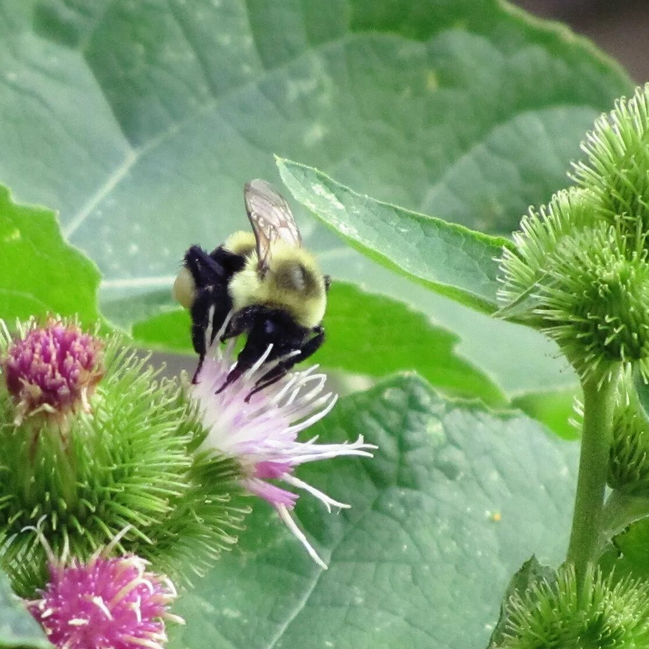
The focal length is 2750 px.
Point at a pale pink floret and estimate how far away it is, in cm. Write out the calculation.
Location: (269, 432)
Edge pixels: (208, 347), (326, 566)
Size in the image = √((326 − 208)² + (566 − 347)²) = 249 px
Actual size ≈ 2.2 cm
Depth = focal length × actual size / size in the image = 2750 × 2.2 / 249 = 24.3 cm
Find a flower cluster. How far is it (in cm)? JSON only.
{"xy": [89, 517], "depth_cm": 22.3}
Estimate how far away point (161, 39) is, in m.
0.29
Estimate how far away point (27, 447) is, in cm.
22.1
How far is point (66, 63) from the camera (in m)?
0.30
